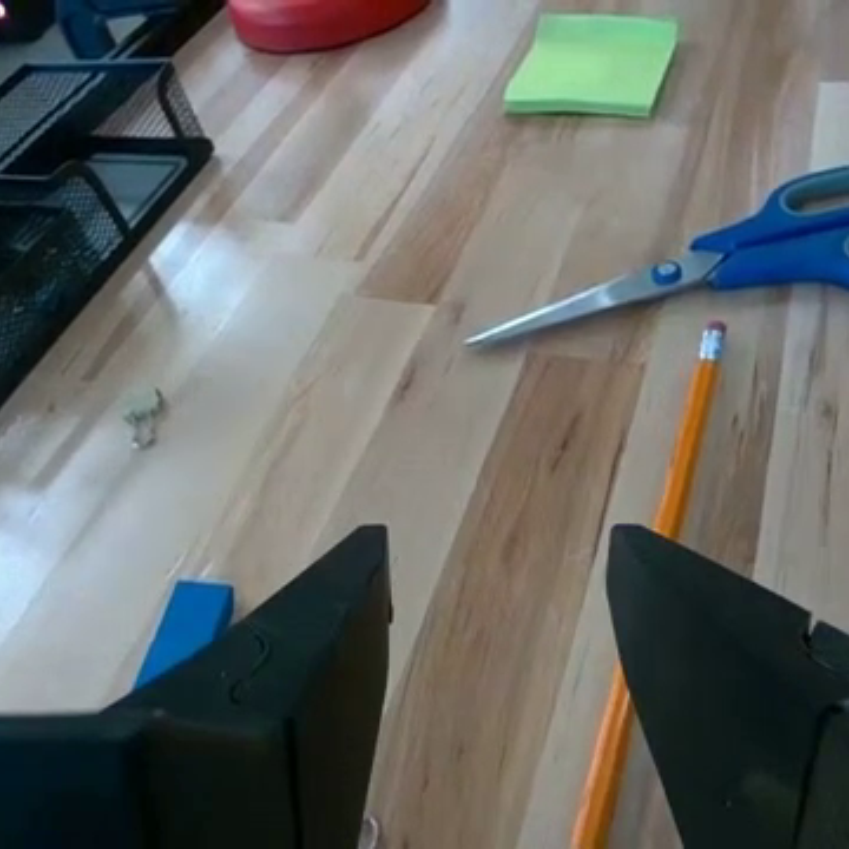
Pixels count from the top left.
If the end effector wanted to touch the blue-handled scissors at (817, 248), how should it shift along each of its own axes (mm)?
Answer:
125 to the right, 23 up, 186 forward
